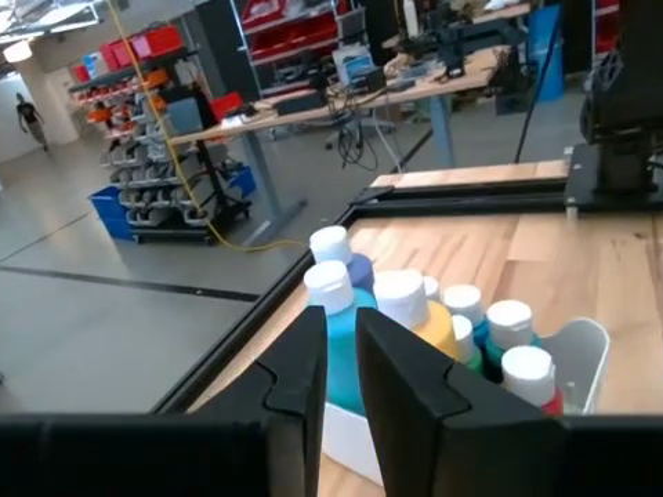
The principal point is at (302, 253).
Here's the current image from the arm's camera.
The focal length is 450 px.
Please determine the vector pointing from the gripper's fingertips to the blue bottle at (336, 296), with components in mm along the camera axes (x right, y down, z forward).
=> (10, 7, 159)
